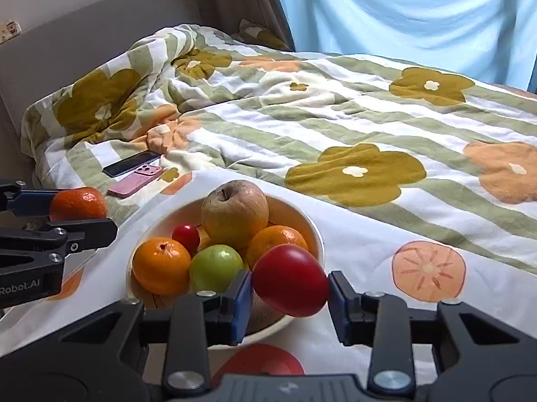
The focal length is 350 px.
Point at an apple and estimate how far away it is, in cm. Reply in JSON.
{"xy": [234, 213], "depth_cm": 33.8}
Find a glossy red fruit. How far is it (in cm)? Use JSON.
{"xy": [289, 279], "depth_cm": 13.3}
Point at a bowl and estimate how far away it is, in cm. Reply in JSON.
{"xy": [265, 321], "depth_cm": 27.9}
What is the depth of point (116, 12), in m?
1.179
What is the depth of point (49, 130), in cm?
89.8
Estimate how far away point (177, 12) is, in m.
1.463
